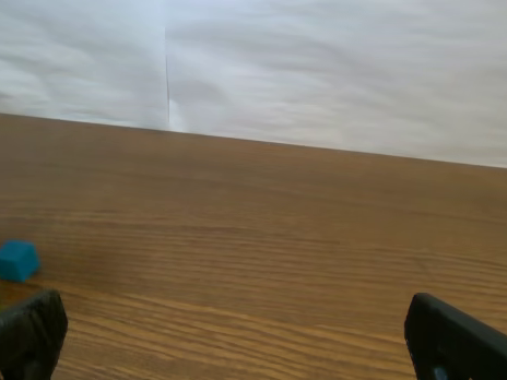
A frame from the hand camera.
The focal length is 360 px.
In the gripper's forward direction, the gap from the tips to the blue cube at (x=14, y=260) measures 179 mm.
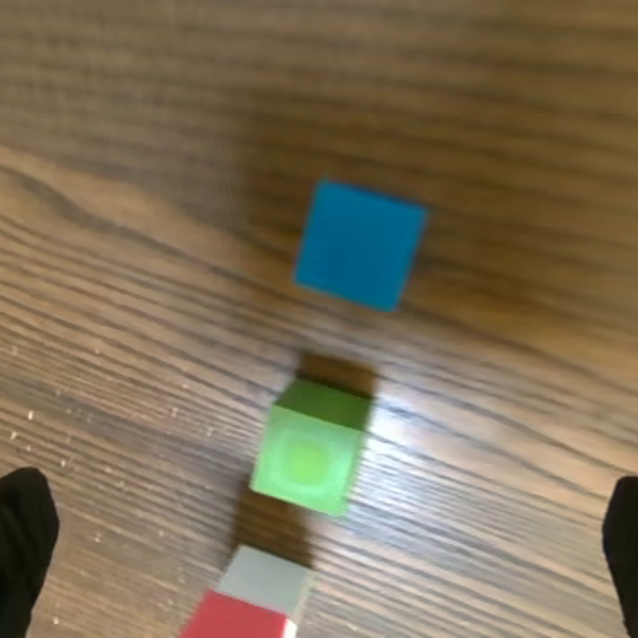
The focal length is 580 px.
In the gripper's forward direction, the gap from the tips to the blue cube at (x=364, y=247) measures 62 mm.
